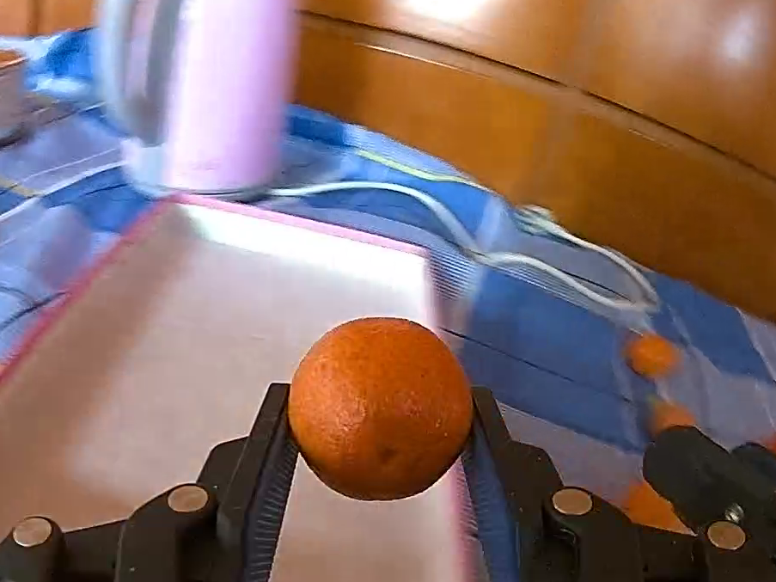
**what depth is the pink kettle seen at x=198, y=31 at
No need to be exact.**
35 cm.

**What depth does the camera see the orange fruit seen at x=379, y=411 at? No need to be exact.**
10 cm.

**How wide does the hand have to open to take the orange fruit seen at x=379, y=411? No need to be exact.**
4 cm.

